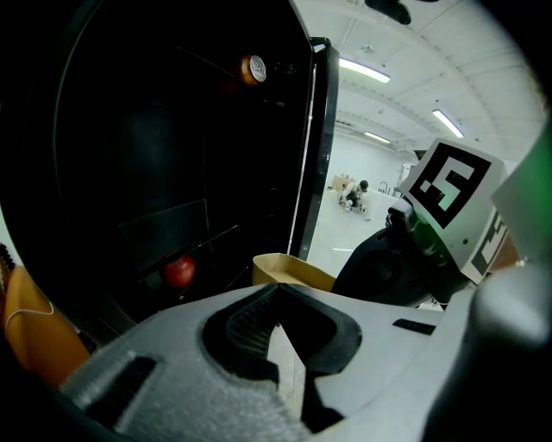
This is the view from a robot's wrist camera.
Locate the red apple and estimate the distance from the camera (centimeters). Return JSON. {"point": [178, 271], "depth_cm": 22}
